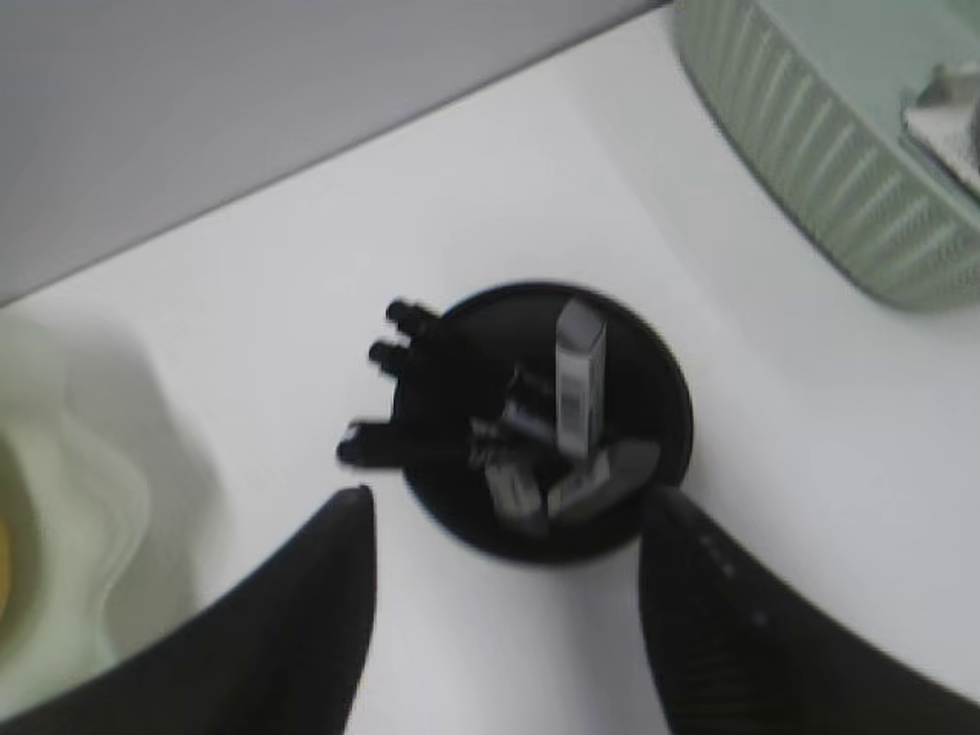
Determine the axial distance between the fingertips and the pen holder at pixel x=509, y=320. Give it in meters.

Around 0.082 m to go.

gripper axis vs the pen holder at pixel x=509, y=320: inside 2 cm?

yes

